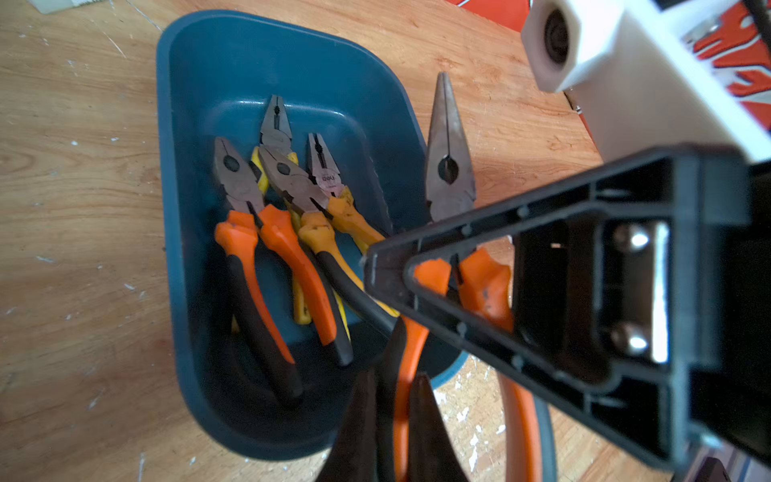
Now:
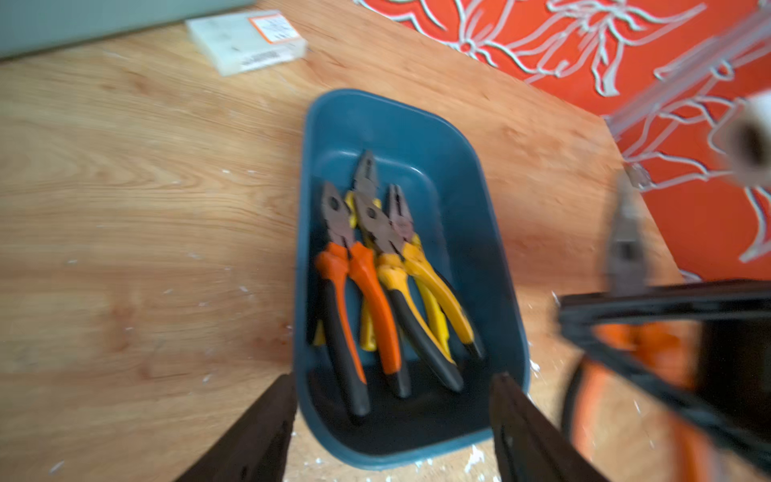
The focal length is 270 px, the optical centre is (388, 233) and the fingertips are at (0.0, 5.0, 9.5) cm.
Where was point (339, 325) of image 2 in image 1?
[253, 304]
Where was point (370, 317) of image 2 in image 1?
[299, 287]
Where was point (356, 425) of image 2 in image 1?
[290, 409]
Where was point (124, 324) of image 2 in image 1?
out of view
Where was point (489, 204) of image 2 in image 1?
[420, 139]
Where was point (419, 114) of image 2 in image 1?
[325, 40]
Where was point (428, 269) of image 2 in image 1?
[360, 222]
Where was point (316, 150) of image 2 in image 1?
[199, 99]
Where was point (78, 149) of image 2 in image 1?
out of view
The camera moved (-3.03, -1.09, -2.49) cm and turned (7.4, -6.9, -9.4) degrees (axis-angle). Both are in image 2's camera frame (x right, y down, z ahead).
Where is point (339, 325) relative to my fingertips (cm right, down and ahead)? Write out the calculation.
Same point in image 1: (253, 304)
Lens distortion: small
Corrected for the turn = (253, 304) rotated by (-7.4, 6.9, 9.4) degrees = (275, 317)
Shift in x = 275 − 339 = -64 px
Pixels from centre = 275 − 388 = -113 px
Depth = (focal length × move right − pixels from centre × move ahead) / shift = (270 × (-3.03) − (-113) × (-2.49)) / (-64) = (-818.1 − 281.37) / (-64) = -1099.47 / (-64) = 17.2 cm
Right of the camera ≈ -3.1 cm
Down from the camera ≈ 5.4 cm
Offset = (right, down, depth) − fingertips = (-3.1, 5.4, 17.2) − (0.0, 5.0, 9.5) = (-3.1, 0.4, 7.7) cm
If I closed now, would that point be between the fingertips? no
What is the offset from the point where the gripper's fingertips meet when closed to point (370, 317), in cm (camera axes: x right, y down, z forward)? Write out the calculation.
Same point in image 1: (299, 287)
Lens distortion: small
Corrected for the turn = (299, 287) rotated by (-7.4, 6.9, 9.4) degrees = (321, 309)
Shift in x = 321 − 370 = -49 px
Pixels from centre = 321 − 388 = -67 px
Depth = (focal length × move right − pixels from centre × move ahead) / shift = (270 × (-3.03) − (-67) × (-2.49)) / (-49) = (-818.1 − 166.83) / (-49) = -984.93 / (-49) = 20.1 cm
Right of the camera ≈ -1.4 cm
Down from the camera ≈ 5.8 cm
Offset = (right, down, depth) − fingertips = (-1.4, 5.8, 20.1) − (0.0, 5.0, 9.5) = (-1.4, 0.8, 10.6) cm
If I closed now, would that point be between the fingertips? no
